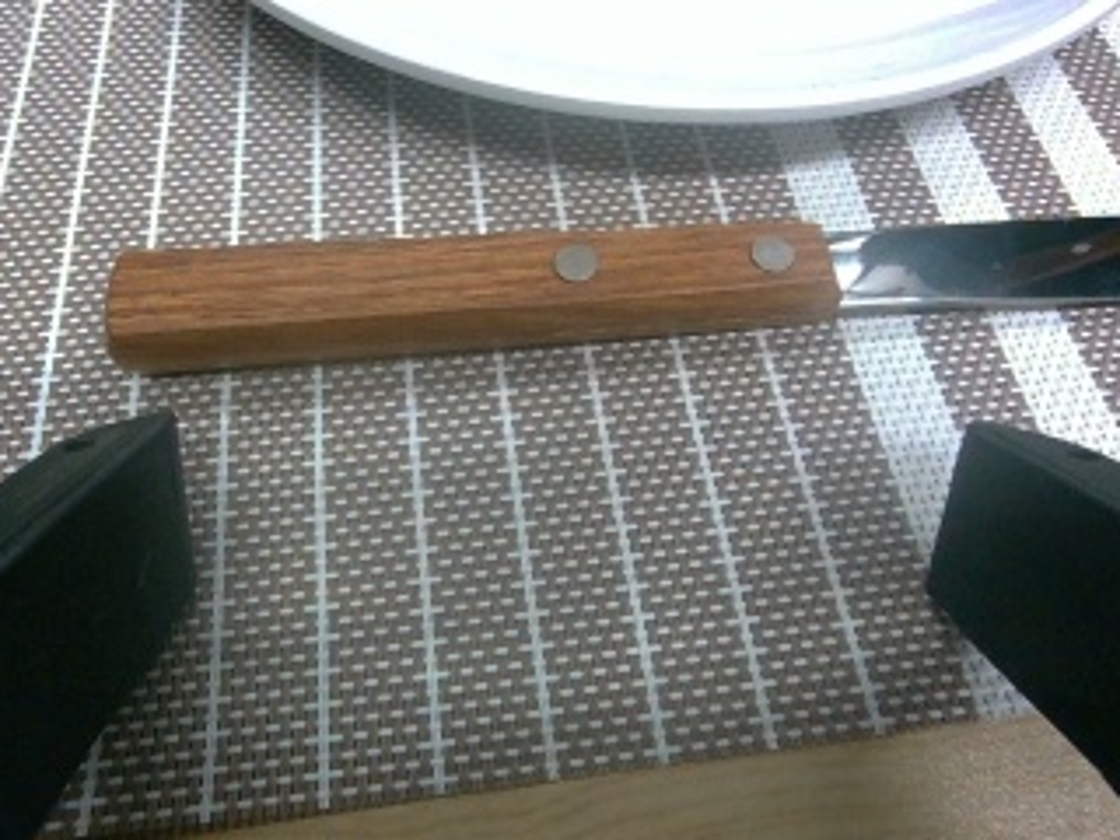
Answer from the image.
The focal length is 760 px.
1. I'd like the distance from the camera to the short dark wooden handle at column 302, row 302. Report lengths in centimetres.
9.8 cm.
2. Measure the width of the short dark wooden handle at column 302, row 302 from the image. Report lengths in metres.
0.014 m.
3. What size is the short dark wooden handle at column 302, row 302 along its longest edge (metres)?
0.095 m.
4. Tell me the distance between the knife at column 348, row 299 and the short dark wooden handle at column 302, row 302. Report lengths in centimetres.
0.6 cm.
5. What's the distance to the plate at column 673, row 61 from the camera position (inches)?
5.0 in.
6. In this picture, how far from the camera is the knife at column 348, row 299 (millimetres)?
98 mm.
